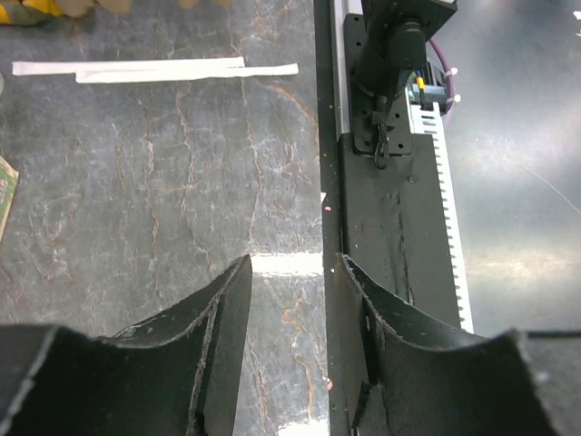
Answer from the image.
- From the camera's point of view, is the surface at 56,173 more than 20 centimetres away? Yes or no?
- Yes.
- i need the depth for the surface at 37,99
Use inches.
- 14.3 inches.
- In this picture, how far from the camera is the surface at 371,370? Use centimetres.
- 7.6 centimetres.
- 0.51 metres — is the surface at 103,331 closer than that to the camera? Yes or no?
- Yes.
